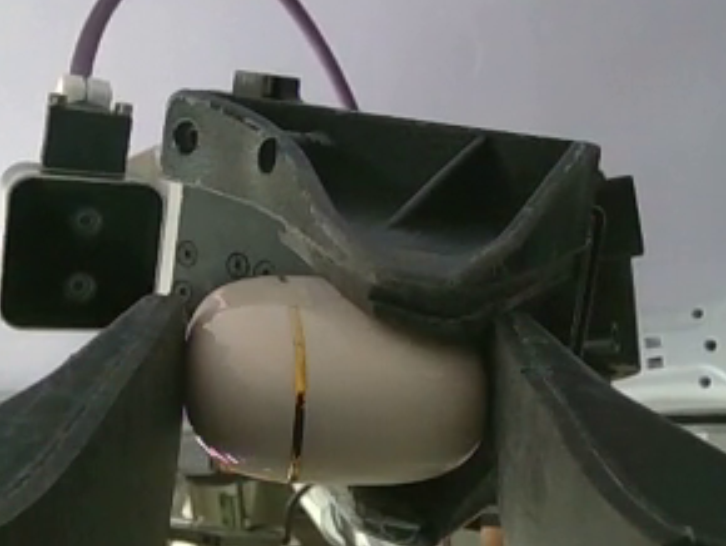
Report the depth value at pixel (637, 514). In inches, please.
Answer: 2.8 inches
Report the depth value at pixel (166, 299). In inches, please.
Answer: 5.5 inches
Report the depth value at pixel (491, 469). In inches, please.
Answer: 5.6 inches
